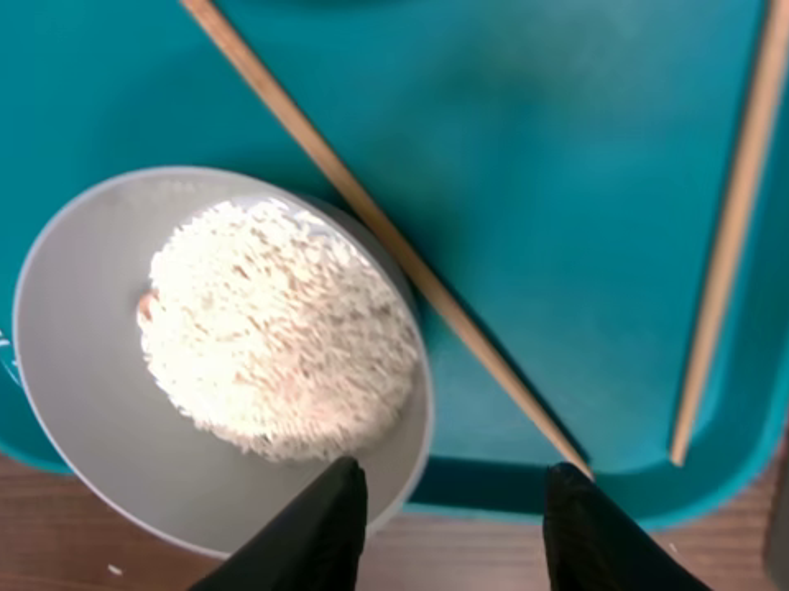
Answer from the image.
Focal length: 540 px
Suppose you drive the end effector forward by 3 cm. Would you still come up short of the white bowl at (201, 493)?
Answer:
Yep.
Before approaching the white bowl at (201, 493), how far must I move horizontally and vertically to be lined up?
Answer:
9 cm left and 7 cm down to line up with the white bowl at (201, 493).
